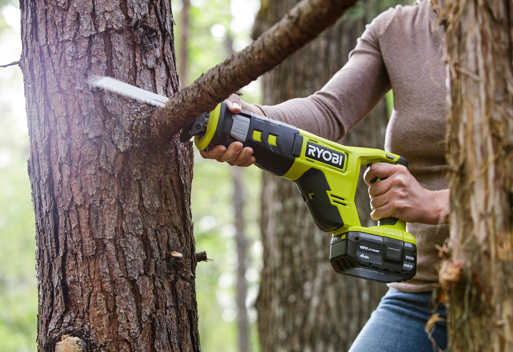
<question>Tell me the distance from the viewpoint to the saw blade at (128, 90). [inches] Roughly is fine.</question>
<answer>~32 inches</answer>
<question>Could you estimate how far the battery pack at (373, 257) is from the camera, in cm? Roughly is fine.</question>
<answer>~92 centimeters</answer>
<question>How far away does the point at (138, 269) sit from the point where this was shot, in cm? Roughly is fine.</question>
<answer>~82 centimeters</answer>
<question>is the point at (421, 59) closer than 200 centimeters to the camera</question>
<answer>yes</answer>
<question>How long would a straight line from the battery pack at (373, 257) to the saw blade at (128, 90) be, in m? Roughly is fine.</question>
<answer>~0.45 meters</answer>
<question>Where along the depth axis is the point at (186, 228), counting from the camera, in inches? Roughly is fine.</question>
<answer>~34 inches</answer>
